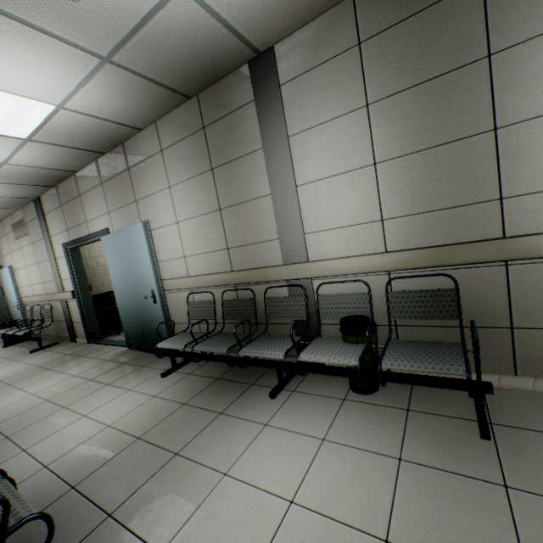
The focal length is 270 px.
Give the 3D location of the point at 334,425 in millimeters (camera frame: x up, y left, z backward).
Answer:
(-1172, -481, -2066)

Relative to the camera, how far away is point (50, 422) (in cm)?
286

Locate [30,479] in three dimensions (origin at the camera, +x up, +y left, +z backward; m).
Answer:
(-1.59, 1.83, -2.07)

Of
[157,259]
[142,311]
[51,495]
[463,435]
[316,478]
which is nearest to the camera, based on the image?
[316,478]

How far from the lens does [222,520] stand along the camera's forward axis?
1492 millimetres

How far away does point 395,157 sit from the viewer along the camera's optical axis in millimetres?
2264

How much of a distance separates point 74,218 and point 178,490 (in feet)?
17.6

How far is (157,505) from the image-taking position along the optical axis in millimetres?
1658

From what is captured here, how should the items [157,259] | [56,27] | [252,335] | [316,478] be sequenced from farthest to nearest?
[157,259] > [252,335] > [56,27] > [316,478]

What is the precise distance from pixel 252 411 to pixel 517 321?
7.33 feet

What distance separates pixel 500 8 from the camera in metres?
1.80

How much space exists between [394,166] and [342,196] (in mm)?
485

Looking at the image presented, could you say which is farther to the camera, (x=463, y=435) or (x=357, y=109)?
(x=357, y=109)

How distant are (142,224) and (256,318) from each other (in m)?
2.13

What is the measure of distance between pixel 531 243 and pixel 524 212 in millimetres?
227

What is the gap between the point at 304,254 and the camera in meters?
2.83

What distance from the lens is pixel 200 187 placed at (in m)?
3.44

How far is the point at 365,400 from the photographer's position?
90.2 inches

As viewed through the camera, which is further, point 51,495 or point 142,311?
point 142,311

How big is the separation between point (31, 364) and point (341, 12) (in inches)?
276

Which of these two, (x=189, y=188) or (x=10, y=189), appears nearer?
(x=189, y=188)

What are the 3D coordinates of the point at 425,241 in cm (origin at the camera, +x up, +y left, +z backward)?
(25, -128, -226)

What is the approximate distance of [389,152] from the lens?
2.28m
